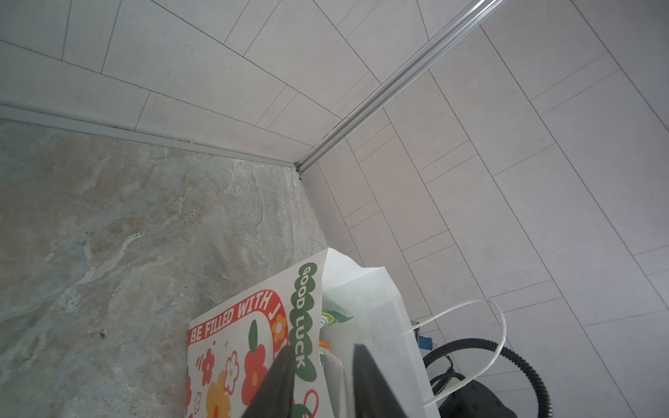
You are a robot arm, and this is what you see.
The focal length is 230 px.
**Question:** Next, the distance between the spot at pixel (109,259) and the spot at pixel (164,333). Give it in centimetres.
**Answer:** 11.5 centimetres.

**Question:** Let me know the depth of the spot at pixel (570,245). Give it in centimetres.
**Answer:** 47.8 centimetres.

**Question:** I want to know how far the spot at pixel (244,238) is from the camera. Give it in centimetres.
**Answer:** 47.3 centimetres.

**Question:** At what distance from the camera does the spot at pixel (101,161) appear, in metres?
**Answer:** 0.342 metres.

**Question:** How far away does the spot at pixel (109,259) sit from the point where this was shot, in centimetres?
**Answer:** 30.1 centimetres.

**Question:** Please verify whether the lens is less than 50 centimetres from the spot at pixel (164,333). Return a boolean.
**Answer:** True

